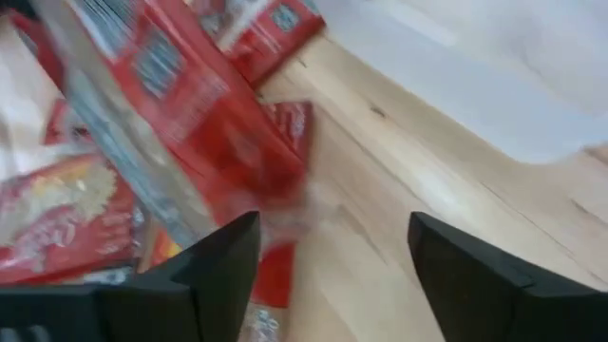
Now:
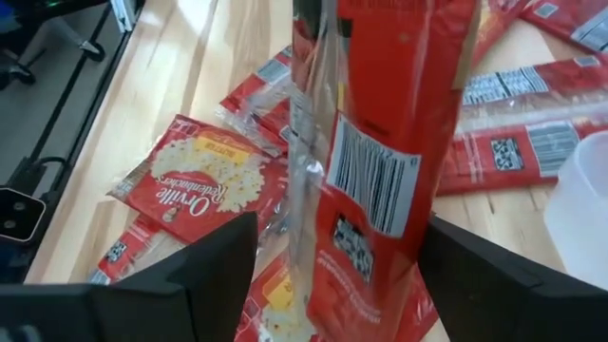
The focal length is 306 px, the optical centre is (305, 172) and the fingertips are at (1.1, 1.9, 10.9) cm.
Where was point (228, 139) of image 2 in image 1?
[64, 165]
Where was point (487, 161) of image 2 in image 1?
[275, 31]
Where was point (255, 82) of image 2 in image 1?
[61, 103]
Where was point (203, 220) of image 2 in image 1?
[78, 242]
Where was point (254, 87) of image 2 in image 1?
[62, 108]
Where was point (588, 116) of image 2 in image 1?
out of view
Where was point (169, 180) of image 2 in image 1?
[23, 237]
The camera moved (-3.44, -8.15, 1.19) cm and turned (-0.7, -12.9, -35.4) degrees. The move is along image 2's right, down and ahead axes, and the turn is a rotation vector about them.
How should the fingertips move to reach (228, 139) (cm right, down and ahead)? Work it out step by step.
Same point in image 1: (64, 165)
Lens distortion: small
With the camera's turn undone = (64, 165) rotated by (0.7, 12.9, 35.4) degrees = (198, 60)
Parallax in y = 60 − 139 = -79 px
Pixels from centre = 60 − 172 = -112 px
Depth = (focal length × move down − pixels from centre × move ahead) ÷ parallax = (306 × (-8.15) − (-112) × 1.19) ÷ (-79) = (-2493.9 − (-133.28)) ÷ (-79) = -2360.62 ÷ (-79) = 29.9 cm
Right of the camera = (x − centre x) × depth ÷ focal length = (228 − 305) × 29.9 ÷ 306 = -7.5 cm
Down from the camera = (y − centre y) × depth ÷ focal length = (139 − 172) × 29.9 ÷ 306 = -3.2 cm
Offset = (right, down, depth) − fingertips = (-7.5, -3.2, 29.9) − (1.1, 1.9, 10.9) = (-8.6, -5.1, 19.0) cm
Between the fingers? no
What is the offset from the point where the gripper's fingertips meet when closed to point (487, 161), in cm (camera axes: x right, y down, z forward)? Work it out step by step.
Same point in image 1: (275, 31)
Lens distortion: small
With the camera's turn undone = (275, 31) rotated by (0.7, 12.9, 35.4) degrees = (432, 52)
Parallax in y = 52 − 161 = -109 px
Pixels from centre = 52 − 172 = -120 px
Depth = (focal length × move down − pixels from centre × move ahead) ÷ parallax = (306 × (-8.15) − (-120) × 1.19) ÷ (-109) = (-2493.9 − (-142.8)) ÷ (-109) = -2351.1 ÷ (-109) = 21.6 cm
Right of the camera ≈ 13.0 cm
Down from the camera ≈ -0.8 cm
Offset = (right, down, depth) − fingertips = (13.0, -0.8, 21.6) − (1.1, 1.9, 10.9) = (11.9, -2.7, 10.7) cm
Between the fingers? no
